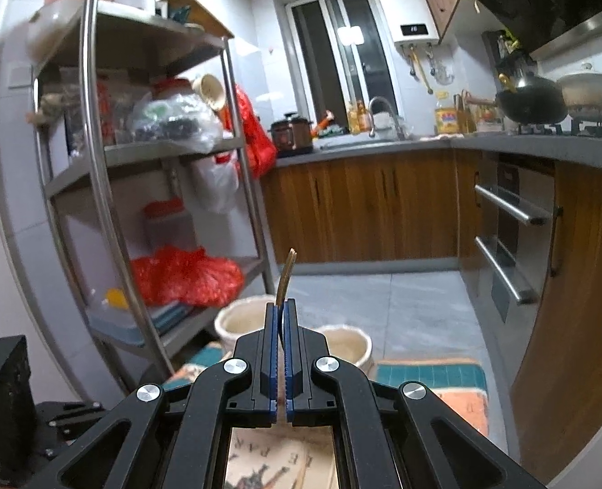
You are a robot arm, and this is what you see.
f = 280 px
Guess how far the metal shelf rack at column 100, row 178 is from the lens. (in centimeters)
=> About 40.9 centimeters
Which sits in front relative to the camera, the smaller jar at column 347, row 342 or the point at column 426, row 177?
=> The smaller jar at column 347, row 342
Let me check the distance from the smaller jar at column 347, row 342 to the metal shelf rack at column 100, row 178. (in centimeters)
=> About 49.1 centimeters
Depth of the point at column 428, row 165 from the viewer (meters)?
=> About 1.411 meters
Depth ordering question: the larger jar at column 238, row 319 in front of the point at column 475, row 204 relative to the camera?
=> Yes
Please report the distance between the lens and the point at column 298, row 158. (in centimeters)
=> About 162.8 centimeters
